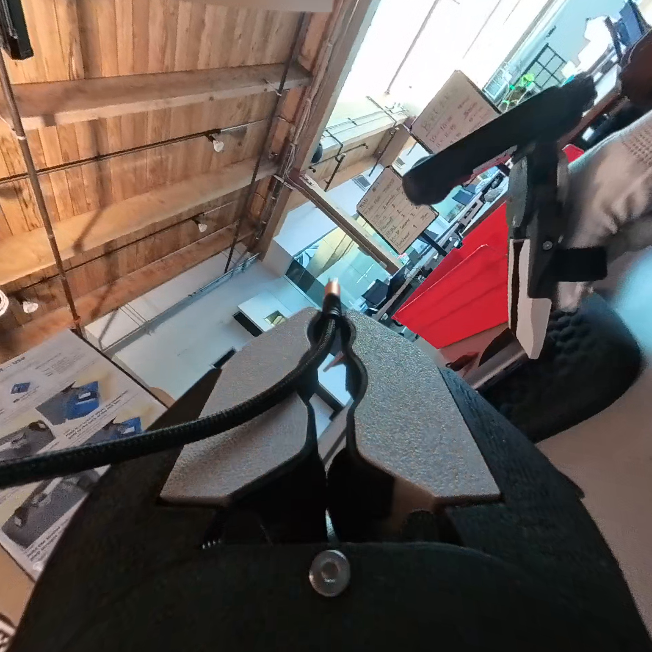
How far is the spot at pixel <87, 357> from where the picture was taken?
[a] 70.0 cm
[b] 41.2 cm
[a]
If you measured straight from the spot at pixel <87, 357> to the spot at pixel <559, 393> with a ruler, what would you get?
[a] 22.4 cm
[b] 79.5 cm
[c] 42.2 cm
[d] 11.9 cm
[b]
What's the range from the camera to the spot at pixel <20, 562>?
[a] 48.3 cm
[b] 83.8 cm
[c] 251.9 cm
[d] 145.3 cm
[a]
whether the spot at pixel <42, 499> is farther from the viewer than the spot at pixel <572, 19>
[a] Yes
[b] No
[b]
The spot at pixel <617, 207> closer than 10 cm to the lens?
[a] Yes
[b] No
[b]
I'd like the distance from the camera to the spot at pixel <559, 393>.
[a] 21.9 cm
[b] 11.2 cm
[a]
